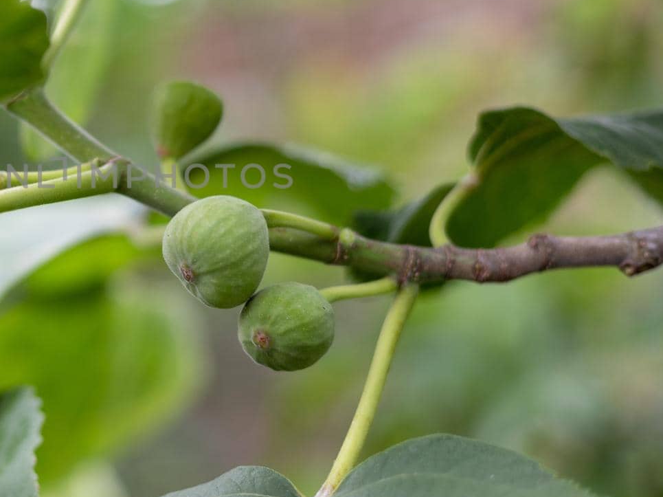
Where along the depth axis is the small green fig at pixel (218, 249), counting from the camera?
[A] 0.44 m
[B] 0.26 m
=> [B] 0.26 m
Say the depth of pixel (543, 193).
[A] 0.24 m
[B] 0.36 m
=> [B] 0.36 m
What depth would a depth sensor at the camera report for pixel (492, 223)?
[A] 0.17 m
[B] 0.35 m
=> [B] 0.35 m
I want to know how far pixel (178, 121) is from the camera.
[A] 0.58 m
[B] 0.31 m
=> [B] 0.31 m
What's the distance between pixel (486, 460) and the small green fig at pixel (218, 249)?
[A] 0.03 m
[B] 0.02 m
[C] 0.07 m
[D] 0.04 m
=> [C] 0.07 m
